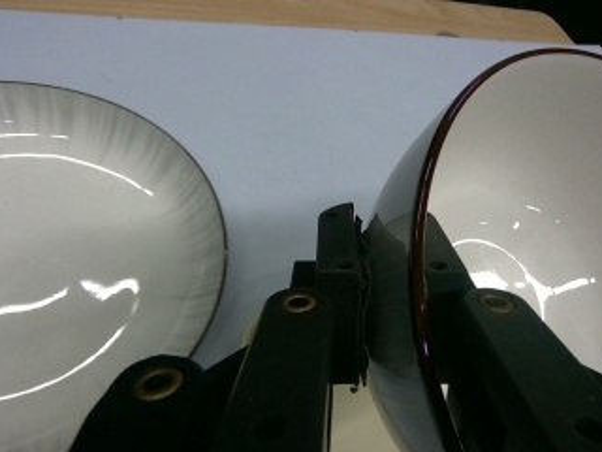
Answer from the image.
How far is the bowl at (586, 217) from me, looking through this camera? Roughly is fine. 16 cm
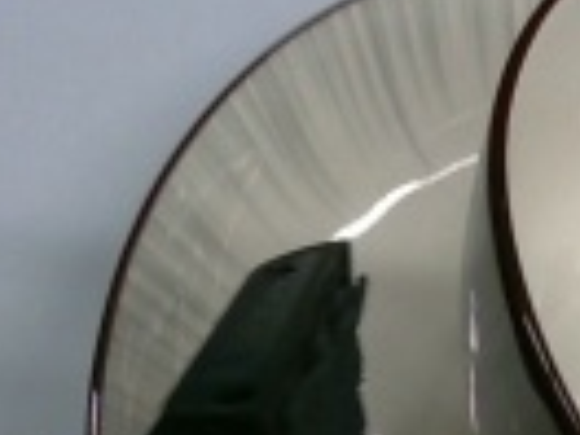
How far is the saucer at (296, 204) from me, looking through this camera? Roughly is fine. 16 cm
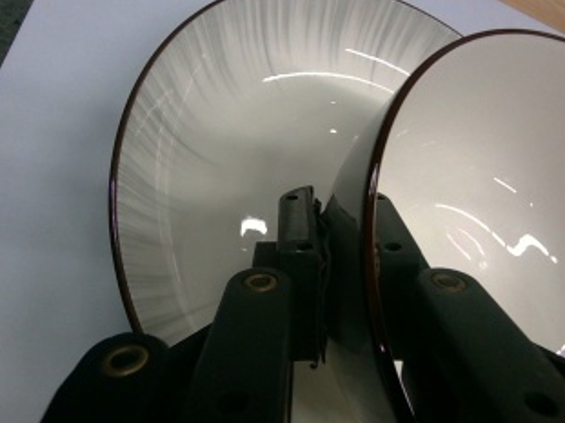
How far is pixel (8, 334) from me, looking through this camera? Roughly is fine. 10 cm
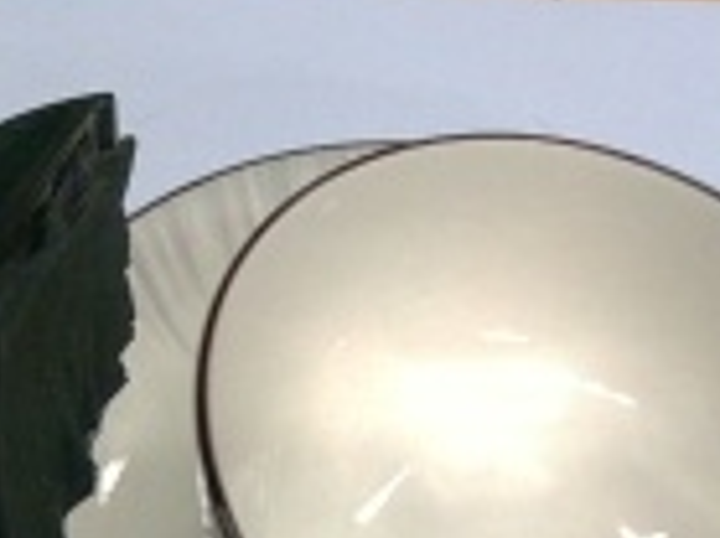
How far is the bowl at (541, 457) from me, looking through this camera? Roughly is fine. 23 cm
